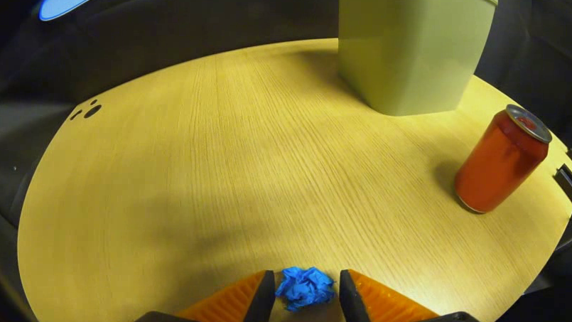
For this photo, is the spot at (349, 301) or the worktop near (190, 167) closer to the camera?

The spot at (349, 301), it seems.

